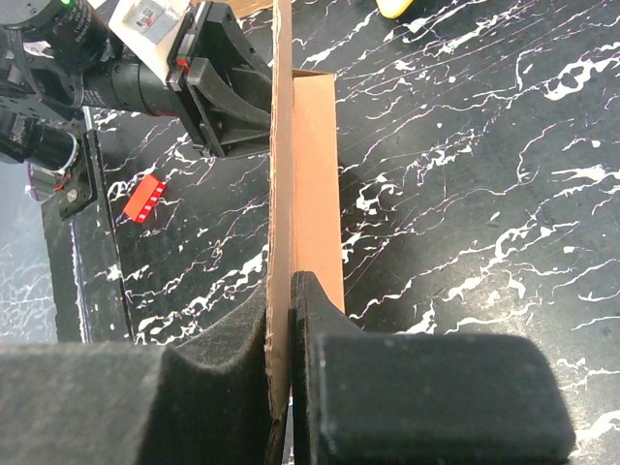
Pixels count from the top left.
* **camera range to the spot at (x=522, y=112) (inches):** 13.2
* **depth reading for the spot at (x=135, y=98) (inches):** 12.0
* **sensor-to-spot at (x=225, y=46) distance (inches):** 11.5
